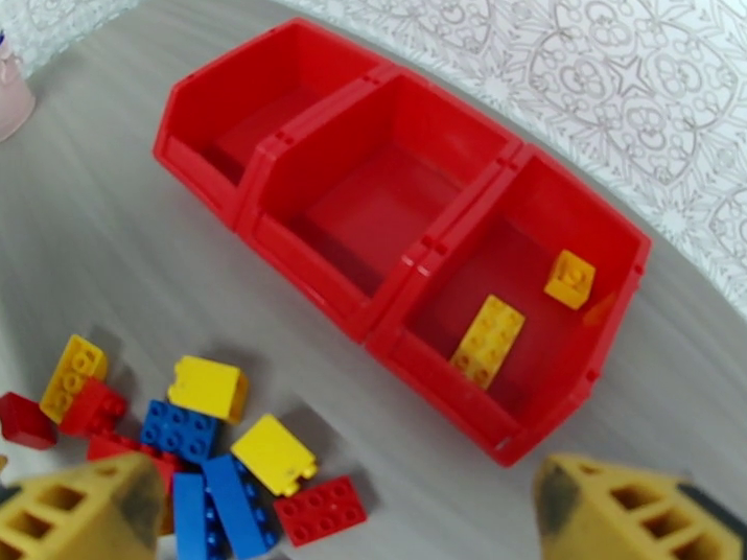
To avoid the blue brick at x=251, y=537, the gripper should sidestep right.
Side of the yellow brick at x=269, y=449 the gripper is on (as seen in the image): right
For the yellow brick at x=269, y=449 versus the blue brick at x=251, y=537 in the camera frame, the vertical direction is up.
